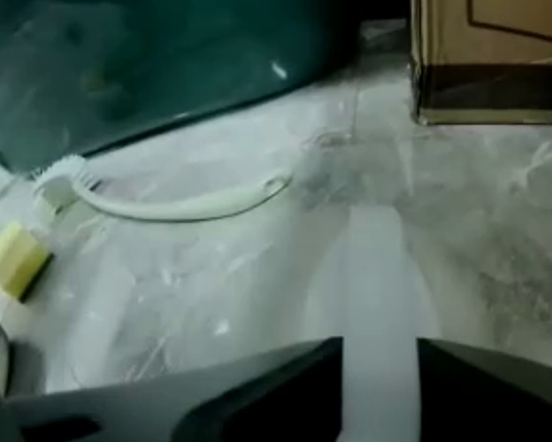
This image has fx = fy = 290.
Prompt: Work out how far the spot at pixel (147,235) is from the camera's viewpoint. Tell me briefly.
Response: Measured from the camera, the spot at pixel (147,235) is 10.9 inches away.

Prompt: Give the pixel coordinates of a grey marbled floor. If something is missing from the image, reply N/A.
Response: (539,250)

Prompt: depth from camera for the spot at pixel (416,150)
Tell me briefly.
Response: The estimated depth of the spot at pixel (416,150) from the camera is 9.0 inches.

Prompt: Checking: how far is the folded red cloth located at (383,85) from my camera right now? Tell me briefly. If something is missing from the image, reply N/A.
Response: N/A

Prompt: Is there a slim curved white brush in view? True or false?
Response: true

